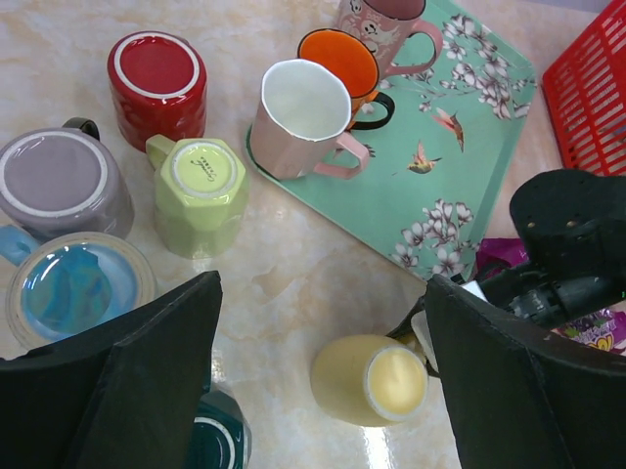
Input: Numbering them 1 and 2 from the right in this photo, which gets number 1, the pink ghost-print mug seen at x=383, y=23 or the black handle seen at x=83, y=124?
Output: The pink ghost-print mug
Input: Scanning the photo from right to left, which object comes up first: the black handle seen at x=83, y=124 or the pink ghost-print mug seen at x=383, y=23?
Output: The pink ghost-print mug
